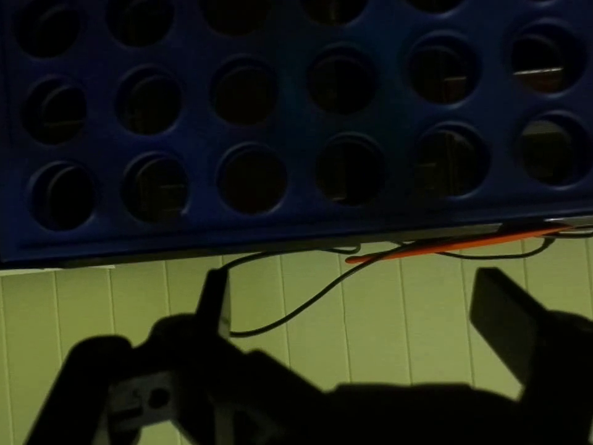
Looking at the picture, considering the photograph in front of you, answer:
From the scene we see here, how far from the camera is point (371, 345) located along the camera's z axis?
62.2 cm

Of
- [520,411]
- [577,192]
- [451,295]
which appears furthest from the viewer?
[451,295]

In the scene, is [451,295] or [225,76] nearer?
[225,76]

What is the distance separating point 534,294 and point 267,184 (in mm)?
565

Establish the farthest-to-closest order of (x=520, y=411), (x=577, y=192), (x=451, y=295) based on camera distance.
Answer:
(x=451, y=295), (x=577, y=192), (x=520, y=411)

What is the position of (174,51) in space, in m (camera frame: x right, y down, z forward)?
(-0.044, -0.061, 0.159)

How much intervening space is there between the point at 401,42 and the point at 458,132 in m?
0.037

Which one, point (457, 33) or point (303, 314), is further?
point (303, 314)

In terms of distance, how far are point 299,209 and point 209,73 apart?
5.8 centimetres

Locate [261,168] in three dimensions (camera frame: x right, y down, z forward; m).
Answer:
(-0.013, -0.020, 0.164)

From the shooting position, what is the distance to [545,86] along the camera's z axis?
0.525 ft

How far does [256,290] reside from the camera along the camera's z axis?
620mm

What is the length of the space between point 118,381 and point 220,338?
0.090ft

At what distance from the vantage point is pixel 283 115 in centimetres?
15.8

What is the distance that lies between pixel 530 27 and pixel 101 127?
152mm

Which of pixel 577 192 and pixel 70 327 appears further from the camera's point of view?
pixel 70 327

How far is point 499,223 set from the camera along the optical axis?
161mm

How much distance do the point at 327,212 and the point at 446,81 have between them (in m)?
0.062

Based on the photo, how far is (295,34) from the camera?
15.8 cm

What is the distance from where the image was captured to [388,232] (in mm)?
159

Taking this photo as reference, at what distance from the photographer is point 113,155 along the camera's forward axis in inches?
6.26

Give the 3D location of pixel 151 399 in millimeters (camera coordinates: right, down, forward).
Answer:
(-36, 44, 111)

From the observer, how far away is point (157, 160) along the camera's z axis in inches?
6.37
